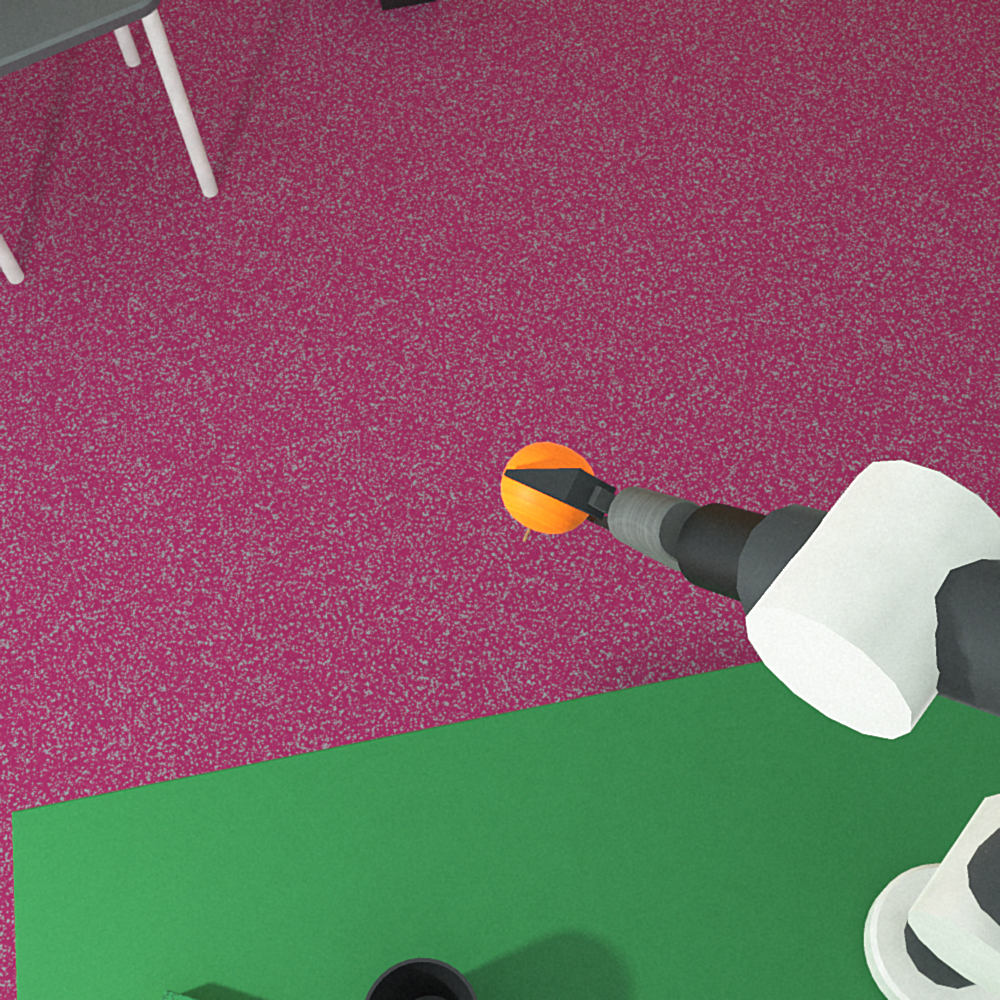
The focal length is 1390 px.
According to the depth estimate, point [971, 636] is 64 cm from the camera.
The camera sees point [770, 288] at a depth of 239 cm.
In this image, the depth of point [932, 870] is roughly 112 cm.
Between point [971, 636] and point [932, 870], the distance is 55 cm.
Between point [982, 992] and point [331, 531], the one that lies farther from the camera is point [331, 531].
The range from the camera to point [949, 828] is 117 cm.
